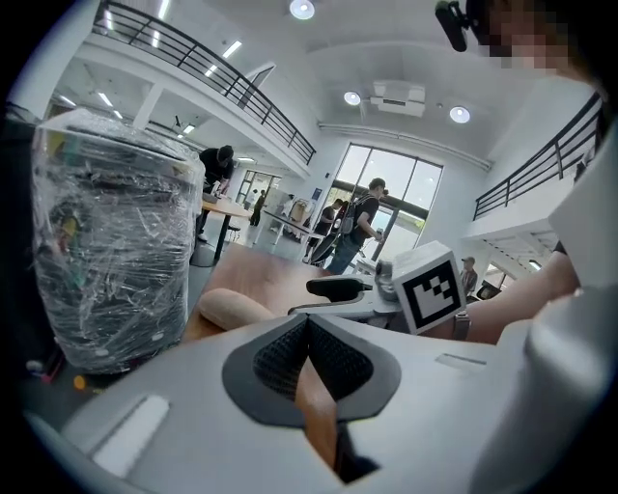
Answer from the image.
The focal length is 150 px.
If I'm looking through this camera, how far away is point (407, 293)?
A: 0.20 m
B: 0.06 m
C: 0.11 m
C

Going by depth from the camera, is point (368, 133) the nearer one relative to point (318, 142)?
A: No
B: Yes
B

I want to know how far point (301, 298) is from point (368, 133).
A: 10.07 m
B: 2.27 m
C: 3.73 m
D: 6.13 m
D

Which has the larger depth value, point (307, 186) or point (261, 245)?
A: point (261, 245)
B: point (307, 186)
B

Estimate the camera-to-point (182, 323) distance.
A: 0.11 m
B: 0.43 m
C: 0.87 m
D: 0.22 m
B

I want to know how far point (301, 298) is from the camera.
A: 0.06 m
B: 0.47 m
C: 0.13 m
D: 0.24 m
B

